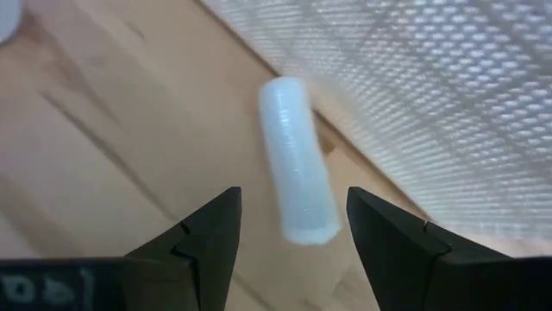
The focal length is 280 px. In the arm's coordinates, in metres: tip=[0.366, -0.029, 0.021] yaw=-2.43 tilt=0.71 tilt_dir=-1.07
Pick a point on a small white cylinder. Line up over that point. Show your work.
Small white cylinder: pixel (297, 160)
Going straight down, the gripper lands at: (289, 211)
Offset right in the image ~ 0.002 m
Offset up in the image ~ 0.024 m
Image right, in the arm's axes = (cos(yaw), sin(yaw)) = (cos(-2.43), sin(-2.43)) = (-0.757, -0.653)
Image up, in the arm's axes = (-sin(yaw), cos(yaw)) = (0.653, -0.757)
Move = offset right * image right + offset up * image up = 0.002 * (-0.757, -0.653) + 0.024 * (0.653, -0.757) = (0.014, -0.019) m
Target = tip + move = (0.366, -0.029) + (0.014, -0.019) = (0.380, -0.048) m
Length of the move = sqrt(0.014**2 + (-0.019)**2) = 0.024 m
Lined up to begin with (within 0.02 m)? 0.024 >= 0.02, so no
